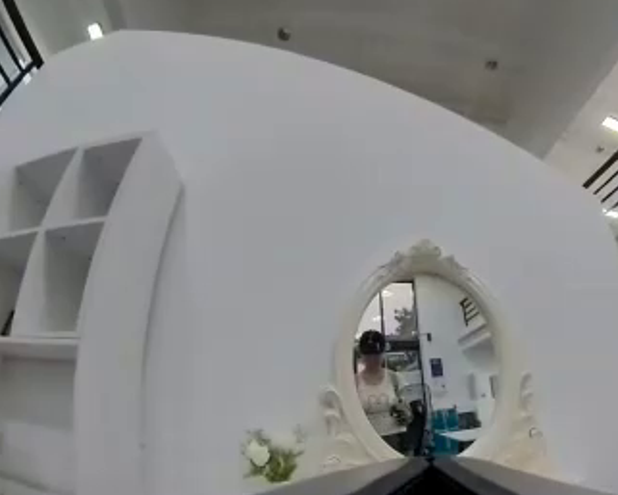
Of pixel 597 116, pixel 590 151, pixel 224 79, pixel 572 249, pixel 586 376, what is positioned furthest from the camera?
pixel 590 151

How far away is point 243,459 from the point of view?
1.902ft

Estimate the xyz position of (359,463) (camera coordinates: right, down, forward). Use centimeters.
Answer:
(8.7, 53.7, 60.8)

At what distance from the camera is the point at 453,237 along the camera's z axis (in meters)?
0.940

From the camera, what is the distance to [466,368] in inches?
28.70

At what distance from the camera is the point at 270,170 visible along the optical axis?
45.89 inches

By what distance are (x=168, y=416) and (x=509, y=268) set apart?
1186 mm

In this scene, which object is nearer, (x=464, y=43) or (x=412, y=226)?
(x=412, y=226)

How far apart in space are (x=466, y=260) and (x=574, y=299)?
18.84 inches

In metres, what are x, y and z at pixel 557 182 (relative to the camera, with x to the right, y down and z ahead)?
(1.165, -0.396, 1.090)

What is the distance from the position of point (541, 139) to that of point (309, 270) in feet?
19.380

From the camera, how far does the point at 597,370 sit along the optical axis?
1.981 feet

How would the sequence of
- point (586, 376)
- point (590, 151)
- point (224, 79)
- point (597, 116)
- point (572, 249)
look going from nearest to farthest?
1. point (586, 376)
2. point (572, 249)
3. point (224, 79)
4. point (597, 116)
5. point (590, 151)

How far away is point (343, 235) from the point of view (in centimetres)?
98.4

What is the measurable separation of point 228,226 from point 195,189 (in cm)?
23.3

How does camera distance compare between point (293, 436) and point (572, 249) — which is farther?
point (572, 249)

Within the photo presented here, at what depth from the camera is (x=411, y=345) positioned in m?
0.789

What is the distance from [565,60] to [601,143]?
2.057 m

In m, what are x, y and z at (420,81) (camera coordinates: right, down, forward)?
(1.569, -2.755, 4.318)

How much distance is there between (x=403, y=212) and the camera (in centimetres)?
101.3

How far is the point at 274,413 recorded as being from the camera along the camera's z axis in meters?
0.731

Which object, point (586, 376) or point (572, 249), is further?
point (572, 249)

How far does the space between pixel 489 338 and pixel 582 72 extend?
531.4 centimetres
